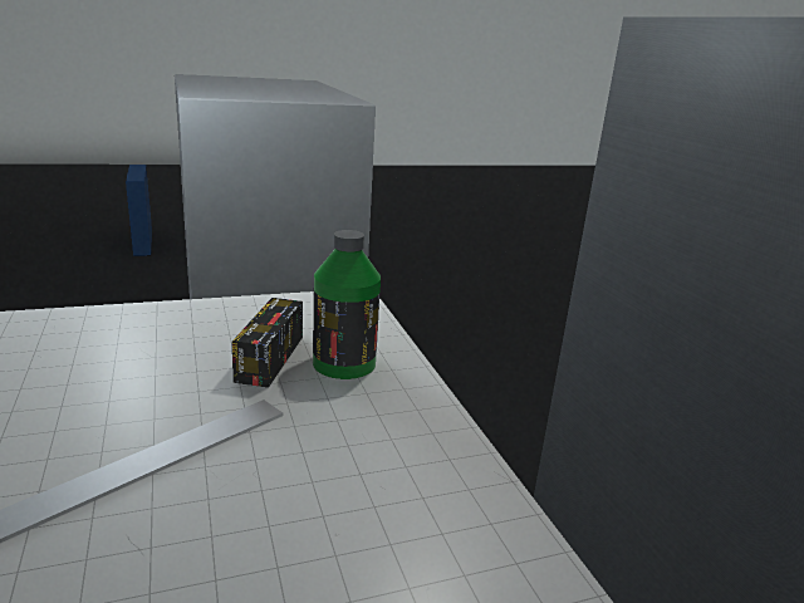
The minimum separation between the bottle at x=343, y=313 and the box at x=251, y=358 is 2.6cm.
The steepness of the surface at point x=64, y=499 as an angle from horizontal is 0 degrees.
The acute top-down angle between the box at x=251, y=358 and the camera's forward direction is 7 degrees.
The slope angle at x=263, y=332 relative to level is 0 degrees.
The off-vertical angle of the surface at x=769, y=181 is 0 degrees.
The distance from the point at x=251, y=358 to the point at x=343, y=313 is 9.9cm.
